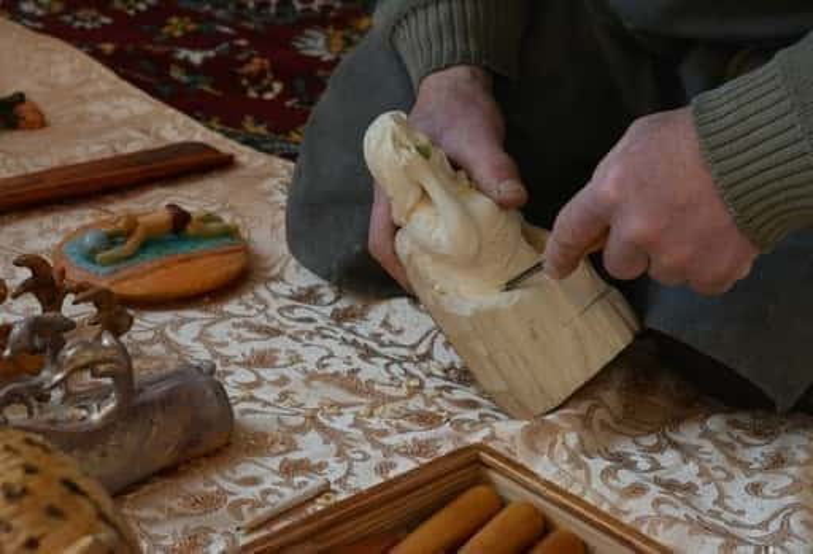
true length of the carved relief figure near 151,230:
0.11 m
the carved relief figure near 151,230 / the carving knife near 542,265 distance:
0.33 m
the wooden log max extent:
0.21 m
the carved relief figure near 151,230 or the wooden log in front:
the wooden log
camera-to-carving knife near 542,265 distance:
1.23 m
